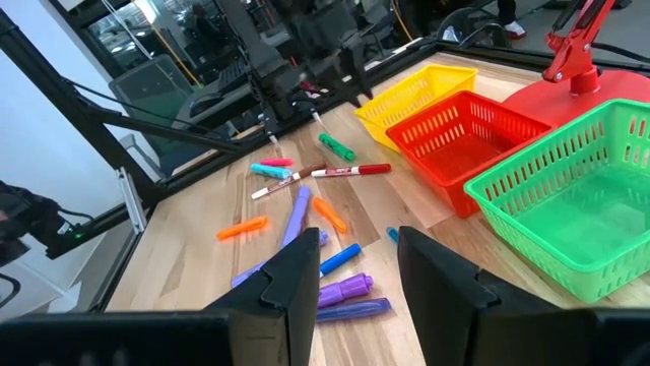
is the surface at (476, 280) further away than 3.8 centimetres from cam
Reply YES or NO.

YES

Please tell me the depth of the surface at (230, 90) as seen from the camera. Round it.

Estimated at 111 centimetres.

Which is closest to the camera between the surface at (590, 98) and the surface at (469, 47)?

the surface at (590, 98)

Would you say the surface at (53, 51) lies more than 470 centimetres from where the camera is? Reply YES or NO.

NO

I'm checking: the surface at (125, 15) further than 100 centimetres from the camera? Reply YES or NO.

YES

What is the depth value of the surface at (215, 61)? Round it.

Close to 306 centimetres.

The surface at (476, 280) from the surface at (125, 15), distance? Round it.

They're about 387 centimetres apart.

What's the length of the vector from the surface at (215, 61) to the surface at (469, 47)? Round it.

I get 292 centimetres.

